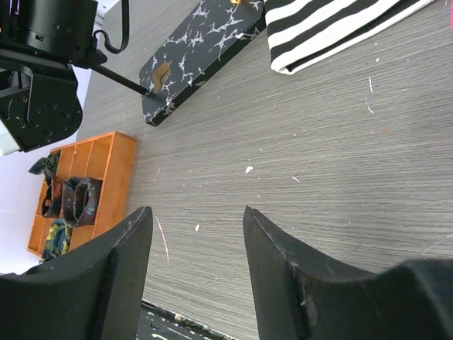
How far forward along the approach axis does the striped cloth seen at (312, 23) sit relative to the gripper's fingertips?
26.6 cm
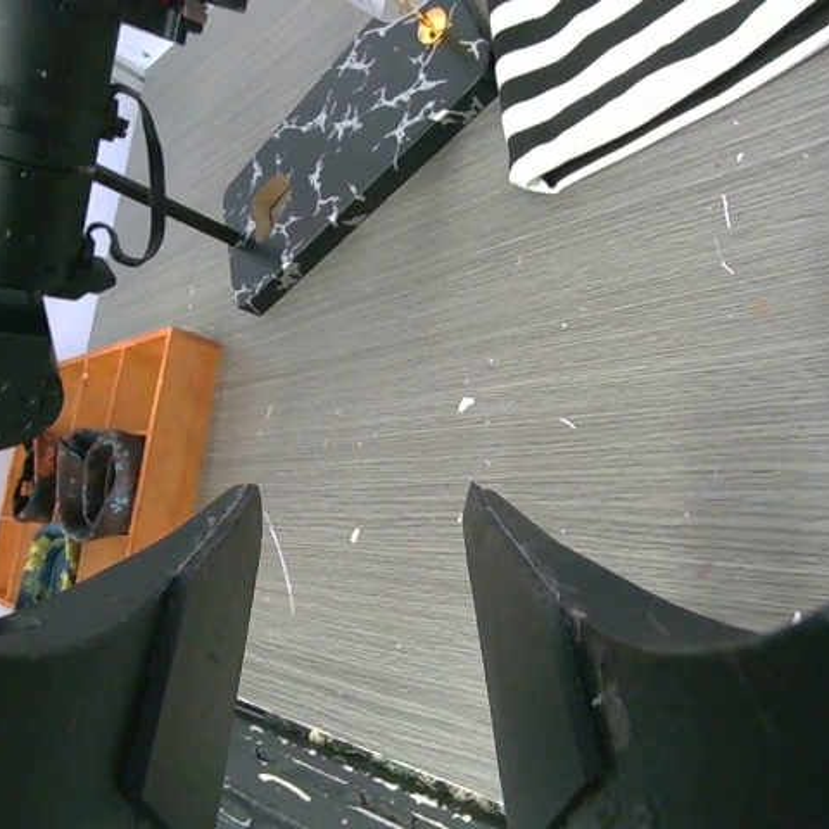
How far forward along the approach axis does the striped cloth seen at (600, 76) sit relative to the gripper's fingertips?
27.2 cm
